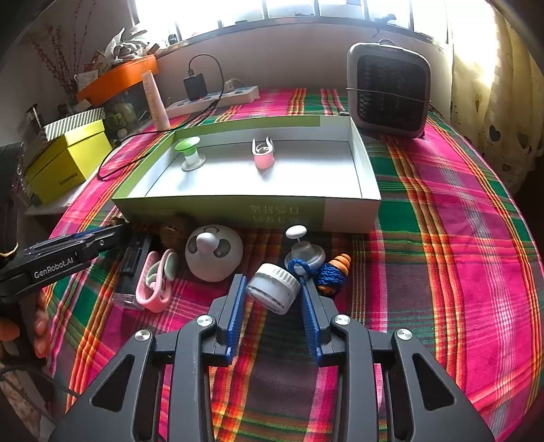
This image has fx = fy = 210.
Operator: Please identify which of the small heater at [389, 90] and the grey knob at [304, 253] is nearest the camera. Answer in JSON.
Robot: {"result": "grey knob"}
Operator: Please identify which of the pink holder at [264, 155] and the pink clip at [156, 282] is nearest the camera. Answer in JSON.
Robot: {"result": "pink clip"}
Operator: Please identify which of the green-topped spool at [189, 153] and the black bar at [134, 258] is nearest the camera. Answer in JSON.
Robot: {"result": "black bar"}
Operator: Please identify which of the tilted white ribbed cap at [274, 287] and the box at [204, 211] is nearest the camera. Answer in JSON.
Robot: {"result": "tilted white ribbed cap"}
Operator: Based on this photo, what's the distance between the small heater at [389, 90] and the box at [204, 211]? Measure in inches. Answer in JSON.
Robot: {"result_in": 10.2}
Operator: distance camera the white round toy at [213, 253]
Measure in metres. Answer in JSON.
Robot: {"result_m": 0.133}
